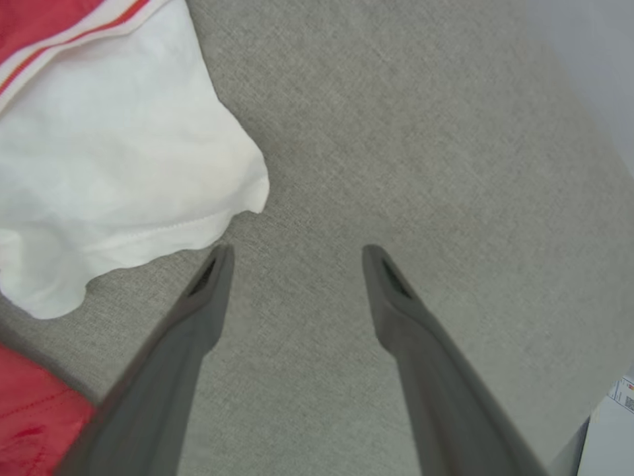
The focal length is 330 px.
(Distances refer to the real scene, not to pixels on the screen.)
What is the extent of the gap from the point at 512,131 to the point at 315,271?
15.5 cm

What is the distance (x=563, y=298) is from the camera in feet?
0.829

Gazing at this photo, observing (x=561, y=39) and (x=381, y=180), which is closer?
(x=381, y=180)

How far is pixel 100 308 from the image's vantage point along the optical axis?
0.158m

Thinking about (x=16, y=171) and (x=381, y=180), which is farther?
(x=381, y=180)

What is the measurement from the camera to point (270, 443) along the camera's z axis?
0.678ft

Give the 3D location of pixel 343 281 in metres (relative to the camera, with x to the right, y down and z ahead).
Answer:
(0.015, 0.026, 0.192)

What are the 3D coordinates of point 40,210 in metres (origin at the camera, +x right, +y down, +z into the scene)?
(-0.113, -0.011, 0.121)

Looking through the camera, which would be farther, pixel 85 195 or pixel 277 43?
pixel 277 43

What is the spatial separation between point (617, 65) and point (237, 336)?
438mm

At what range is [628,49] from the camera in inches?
12.10

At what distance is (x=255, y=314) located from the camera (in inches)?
7.14

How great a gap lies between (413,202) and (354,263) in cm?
5.0

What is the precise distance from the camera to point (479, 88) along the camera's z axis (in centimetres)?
20.0

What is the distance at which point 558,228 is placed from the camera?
0.783 ft

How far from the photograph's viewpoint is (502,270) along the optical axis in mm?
228

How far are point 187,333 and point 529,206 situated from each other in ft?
0.768

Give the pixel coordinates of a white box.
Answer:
(610, 442)
